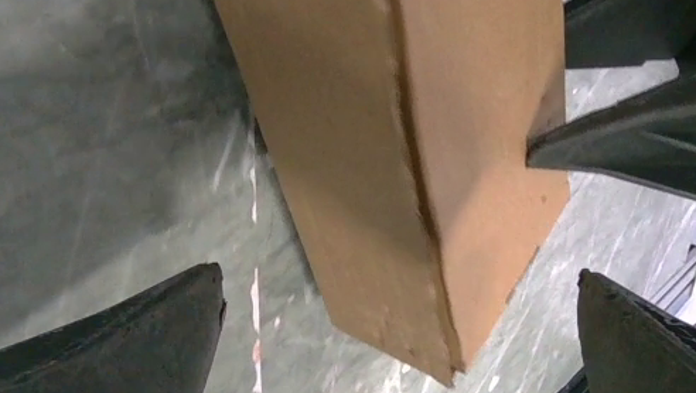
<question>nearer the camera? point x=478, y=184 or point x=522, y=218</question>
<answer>point x=478, y=184</answer>
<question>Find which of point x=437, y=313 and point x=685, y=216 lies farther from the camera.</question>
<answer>point x=685, y=216</answer>
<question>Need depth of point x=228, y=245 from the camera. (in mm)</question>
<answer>191</answer>
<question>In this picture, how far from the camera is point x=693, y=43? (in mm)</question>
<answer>216</answer>
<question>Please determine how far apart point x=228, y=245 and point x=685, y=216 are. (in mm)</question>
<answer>565</answer>
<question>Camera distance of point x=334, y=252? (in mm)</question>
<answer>193</answer>
